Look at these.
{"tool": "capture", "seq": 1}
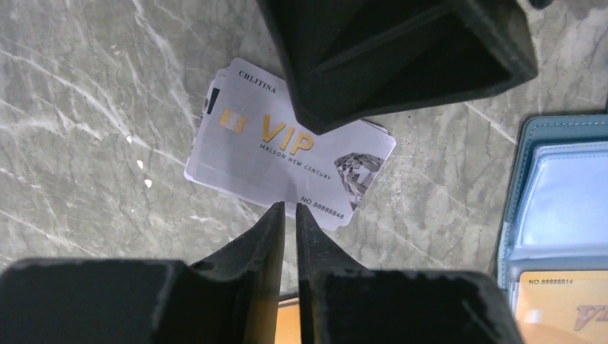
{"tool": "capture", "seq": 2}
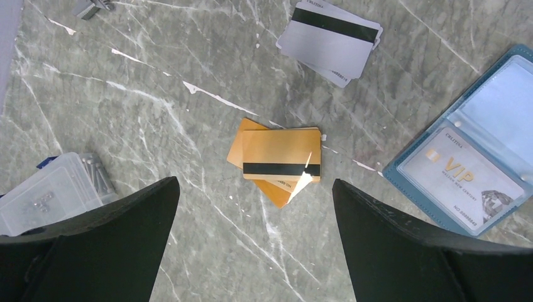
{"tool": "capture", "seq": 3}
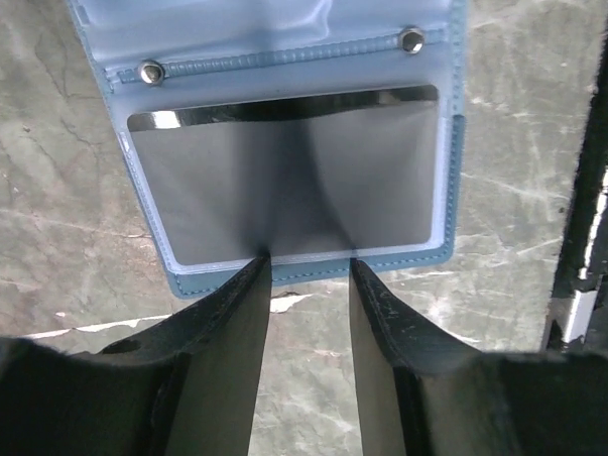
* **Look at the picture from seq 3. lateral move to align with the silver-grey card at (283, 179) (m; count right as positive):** -0.007
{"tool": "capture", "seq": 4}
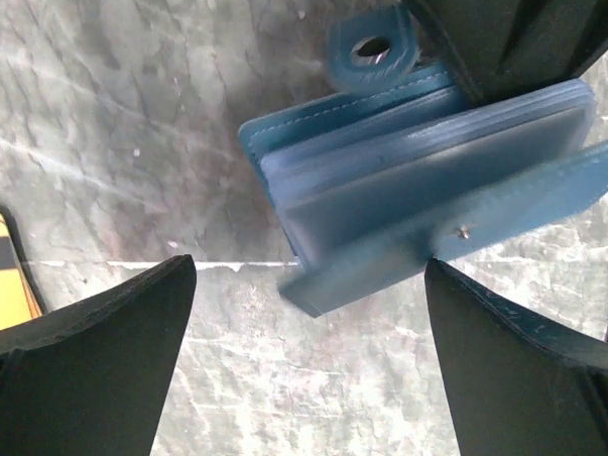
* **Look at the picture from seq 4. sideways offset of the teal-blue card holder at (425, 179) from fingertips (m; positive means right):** +0.033
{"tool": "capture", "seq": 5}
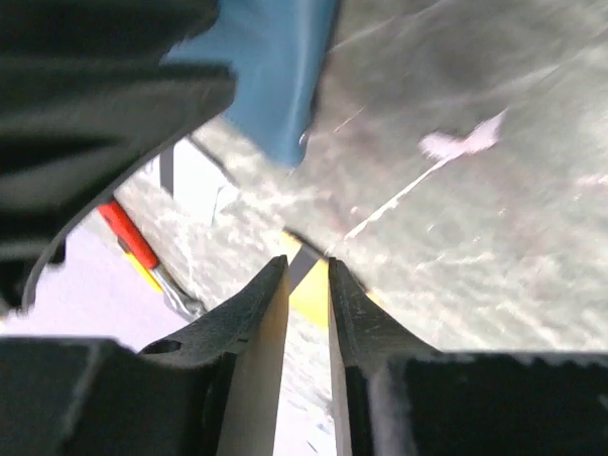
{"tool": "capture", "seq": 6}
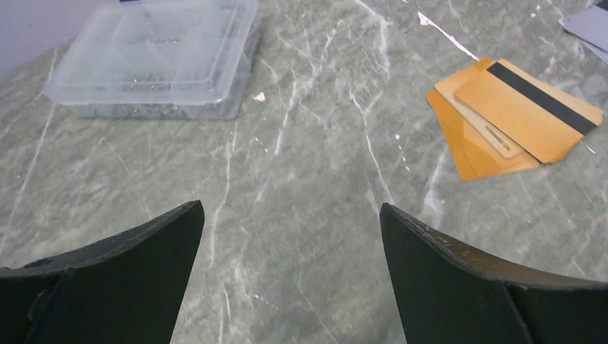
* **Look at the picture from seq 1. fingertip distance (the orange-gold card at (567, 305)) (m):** 0.170
